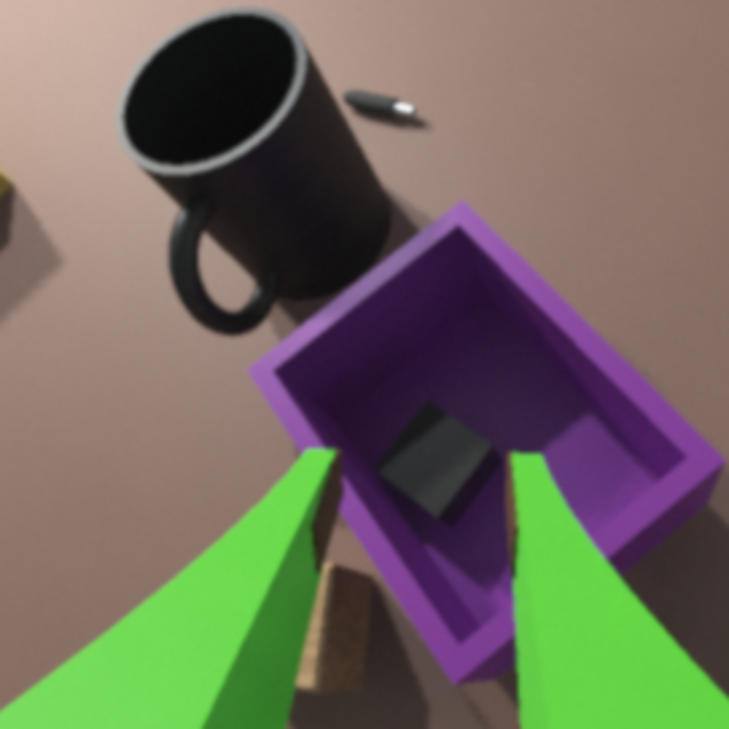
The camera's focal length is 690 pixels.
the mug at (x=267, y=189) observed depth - 10 inches
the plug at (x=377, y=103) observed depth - 13 inches
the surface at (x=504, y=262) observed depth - 9 inches
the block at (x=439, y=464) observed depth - 9 inches
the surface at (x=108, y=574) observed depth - 12 inches
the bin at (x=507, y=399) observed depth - 10 inches
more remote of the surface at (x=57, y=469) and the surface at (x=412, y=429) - the surface at (x=57, y=469)
